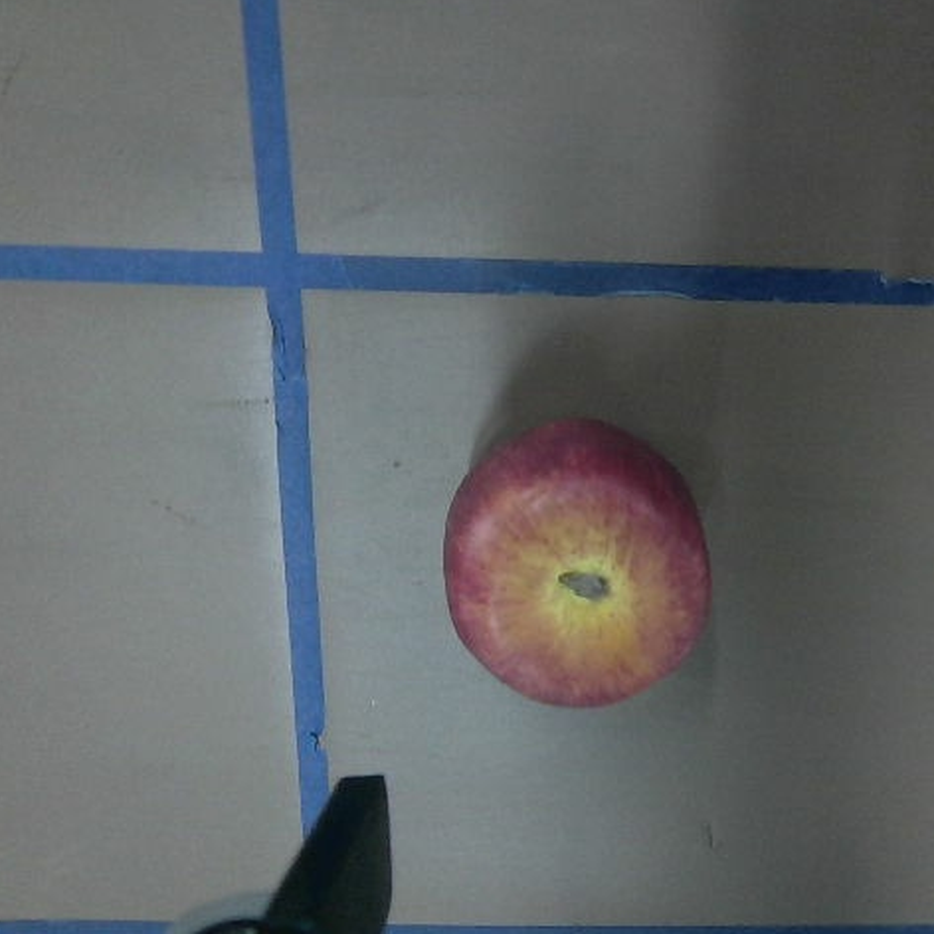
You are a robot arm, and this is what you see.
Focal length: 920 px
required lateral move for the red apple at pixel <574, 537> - left
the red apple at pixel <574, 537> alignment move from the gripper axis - 17 mm left / 31 mm up
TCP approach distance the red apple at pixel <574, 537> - 71 mm
